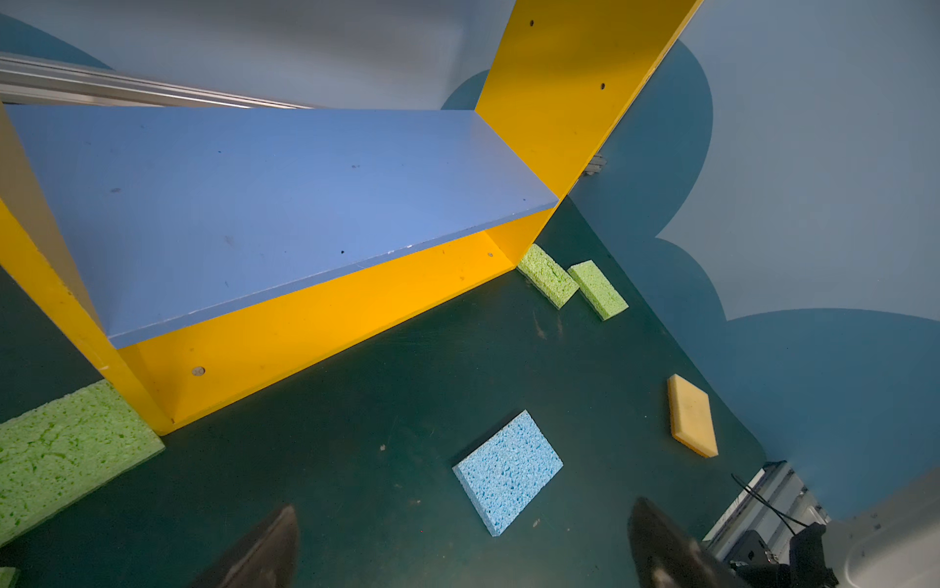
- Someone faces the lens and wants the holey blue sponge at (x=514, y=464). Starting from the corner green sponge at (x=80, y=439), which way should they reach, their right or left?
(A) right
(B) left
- (B) left
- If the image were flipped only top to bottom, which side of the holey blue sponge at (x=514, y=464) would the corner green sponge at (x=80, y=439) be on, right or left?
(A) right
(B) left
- (B) left
